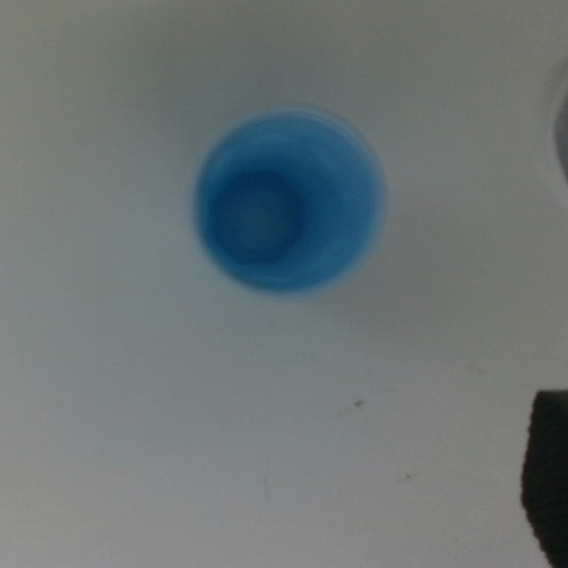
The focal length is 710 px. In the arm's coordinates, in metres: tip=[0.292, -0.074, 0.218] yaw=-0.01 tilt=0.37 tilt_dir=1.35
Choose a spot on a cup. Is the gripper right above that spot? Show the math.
Cup: at (287, 201)
Going straight down, the gripper lands at: (193, 339)
Gap right in the picture ≈ 0.046 m
Gap up in the picture ≈ 0.060 m
Picture right, in the arm's axes = (cos(yaw), sin(yaw)) = (cos(-0.01), sin(-0.01)) = (1.000, -0.010)
Picture up, in the arm's axes = (-sin(yaw), cos(yaw)) = (0.010, 1.000)
Move = gap right * picture right + gap up * picture up = 0.046 * (1.000, -0.010) + 0.060 * (0.010, 1.000) = (0.047, 0.060) m
New position = tip + move = (0.292, -0.074) + (0.047, 0.060) = (0.339, -0.014) m
Distance to move = sqrt(0.047^2 + 0.060^2) = 0.076 m
Lined up (within 0.02 m)? 0.076 >= 0.02, so no
